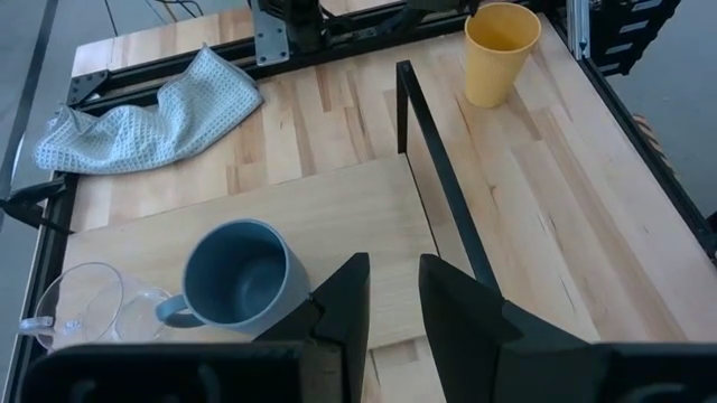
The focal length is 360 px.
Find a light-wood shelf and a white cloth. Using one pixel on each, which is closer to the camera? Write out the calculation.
Light-wood shelf: pixel (303, 213), depth: about 39.7 cm
White cloth: pixel (146, 118), depth: about 50.3 cm
Depths: 39.7 < 50.3
Answer: light-wood shelf
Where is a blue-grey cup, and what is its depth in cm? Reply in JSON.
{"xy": [242, 278], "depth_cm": 35.1}
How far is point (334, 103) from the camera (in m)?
0.517
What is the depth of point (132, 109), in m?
0.500
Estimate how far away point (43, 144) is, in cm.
48.6
